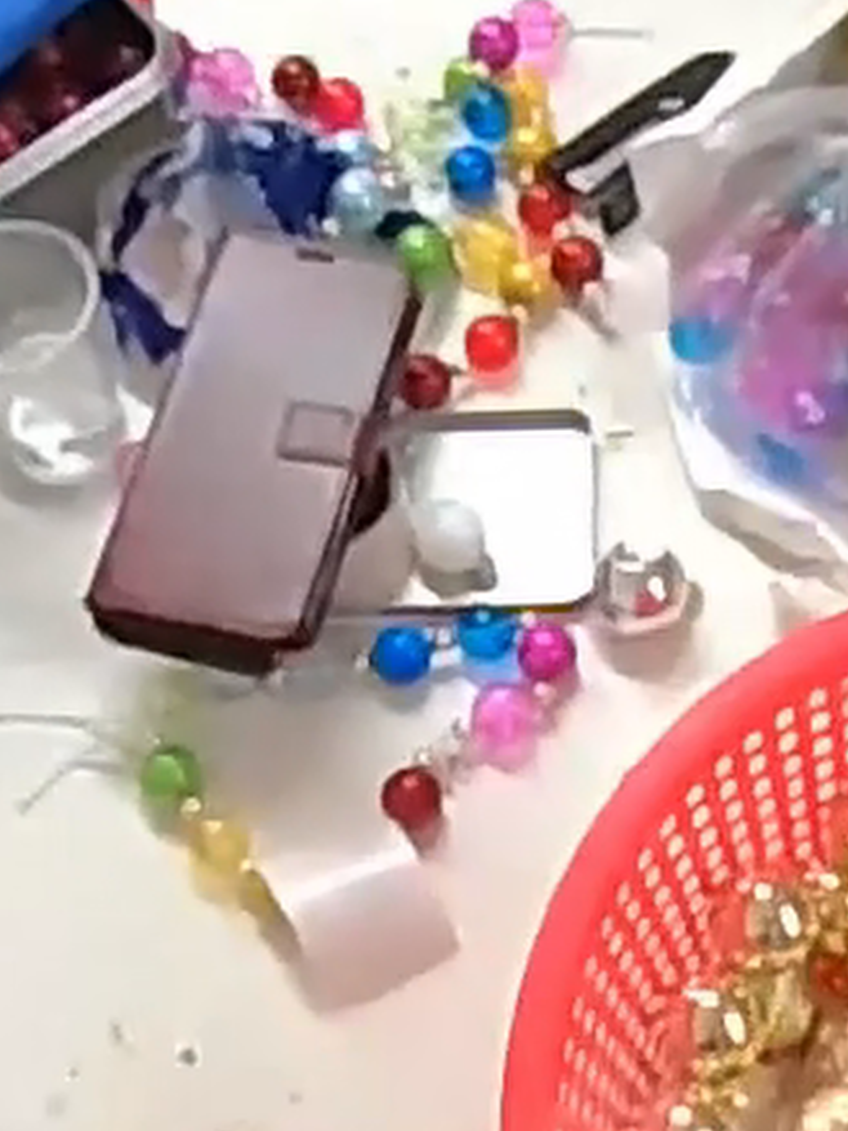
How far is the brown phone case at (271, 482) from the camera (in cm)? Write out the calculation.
Opposite edges: (327, 245), (187, 663)
Real size ≈ 17.1 cm
Size in pixels = √((327 - 187)² + (663 - 245)²) = 441 px
Focal length ≈ 1970 px
Depth = focal length · real size / size in pixels = 1970 · 17.1 / 441 = 76.4 cm
